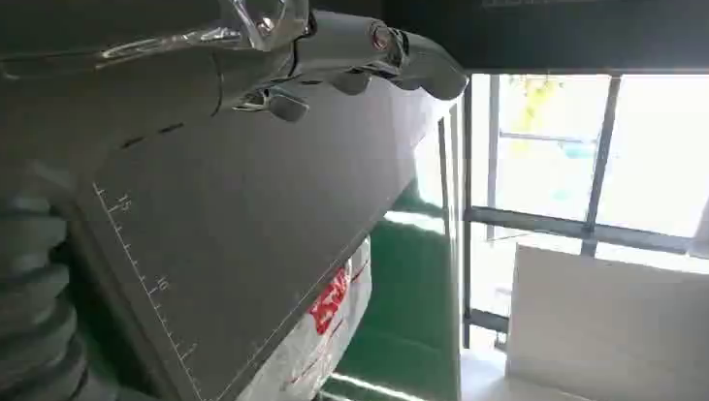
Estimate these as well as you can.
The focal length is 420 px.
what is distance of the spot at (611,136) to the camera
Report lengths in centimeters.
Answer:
approximately 196.9 centimeters
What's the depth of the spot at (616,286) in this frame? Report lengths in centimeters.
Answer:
approximately 202.6 centimeters
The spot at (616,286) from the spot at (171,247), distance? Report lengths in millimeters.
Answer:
approximately 2345 millimeters
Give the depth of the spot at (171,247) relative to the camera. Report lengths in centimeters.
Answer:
approximately 17.1 centimeters
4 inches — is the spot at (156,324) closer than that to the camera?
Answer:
no
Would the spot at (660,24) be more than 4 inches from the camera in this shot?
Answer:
yes
